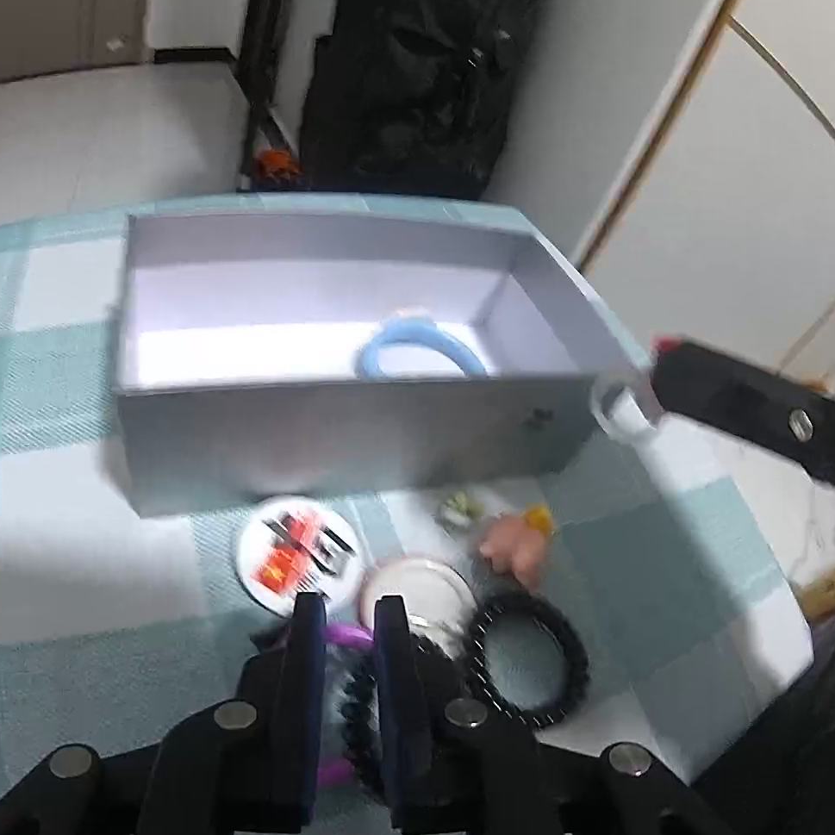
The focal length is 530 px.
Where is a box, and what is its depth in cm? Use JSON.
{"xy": [347, 430], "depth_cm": 16.1}
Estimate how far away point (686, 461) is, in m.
0.253
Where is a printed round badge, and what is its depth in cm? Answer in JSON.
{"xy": [300, 555], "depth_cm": 17.3}
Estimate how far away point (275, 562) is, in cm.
16.9
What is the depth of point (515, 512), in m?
0.209
